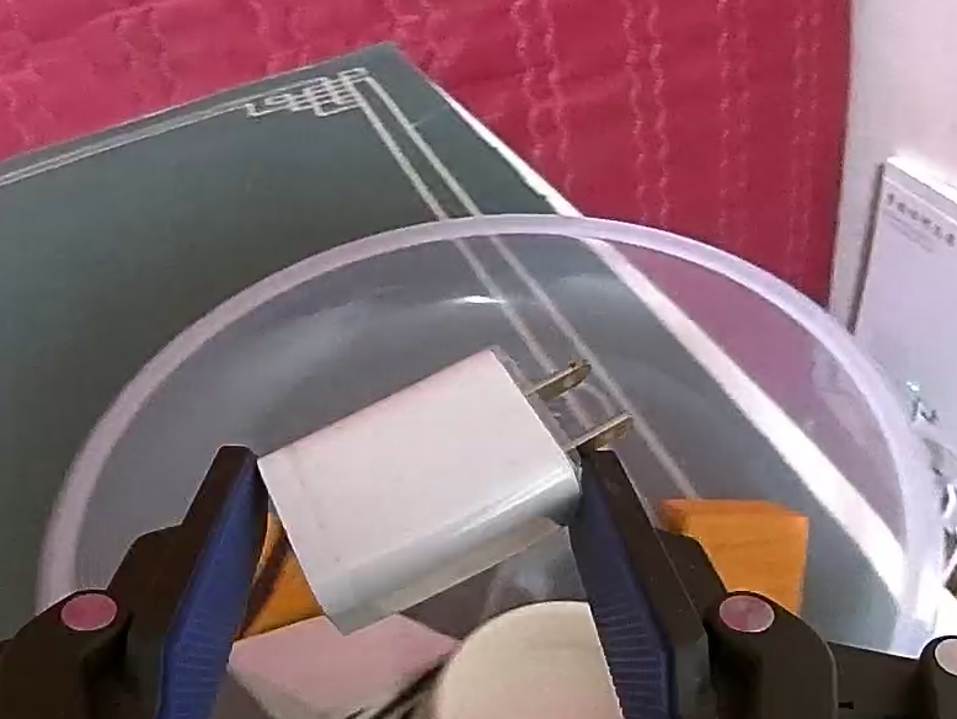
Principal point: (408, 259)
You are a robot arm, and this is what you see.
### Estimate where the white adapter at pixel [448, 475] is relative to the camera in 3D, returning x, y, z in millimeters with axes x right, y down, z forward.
(5, 31, 109)

